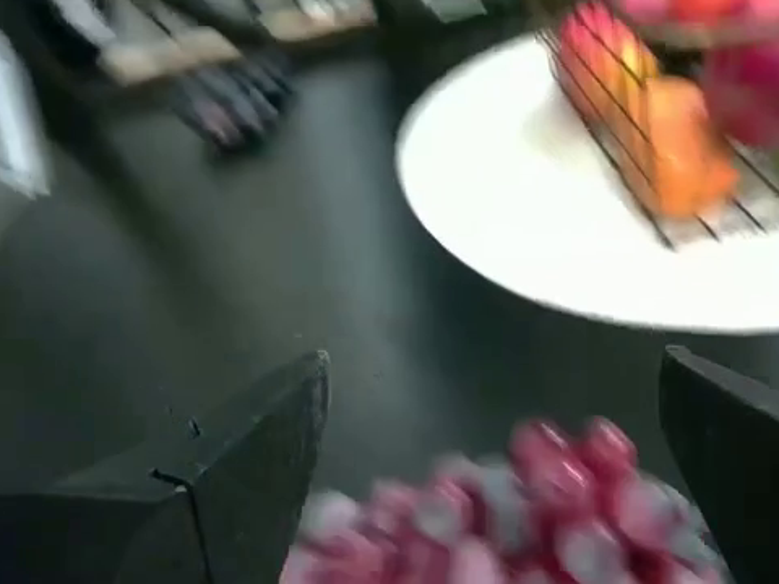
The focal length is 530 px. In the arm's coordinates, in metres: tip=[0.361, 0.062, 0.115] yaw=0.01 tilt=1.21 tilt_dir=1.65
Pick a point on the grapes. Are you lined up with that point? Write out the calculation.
Grapes: at (544, 513)
Spot straight below the gripper: (534, 514)
Error right in the picture ≈ 0.003 m
Error up in the picture ≈ 0.000 m
Picture right, in the arm's axes = (cos(yaw), sin(yaw)) = (cos(0.01), sin(0.01)) = (1.000, 0.010)
Picture up, in the arm's axes = (-sin(yaw), cos(yaw)) = (-0.010, 1.000)
Move = error right × picture right + error up × picture up = 0.003 × (1.000, 0.010) + 0.000 × (-0.010, 1.000) = (0.003, 0.000) m
New position = tip + move = (0.361, 0.062) + (0.003, 0.000) = (0.364, 0.062) m
Length of the move = √(0.003² + 0.000²) = 0.003 m
Lined up (within 0.02 m)? 0.003 < 0.02, so yes
